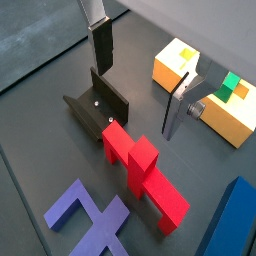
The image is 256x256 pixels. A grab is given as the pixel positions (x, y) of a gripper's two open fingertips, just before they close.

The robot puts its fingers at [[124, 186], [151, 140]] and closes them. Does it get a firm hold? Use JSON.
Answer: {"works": true}

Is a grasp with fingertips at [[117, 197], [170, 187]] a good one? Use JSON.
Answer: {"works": false, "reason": "slips"}

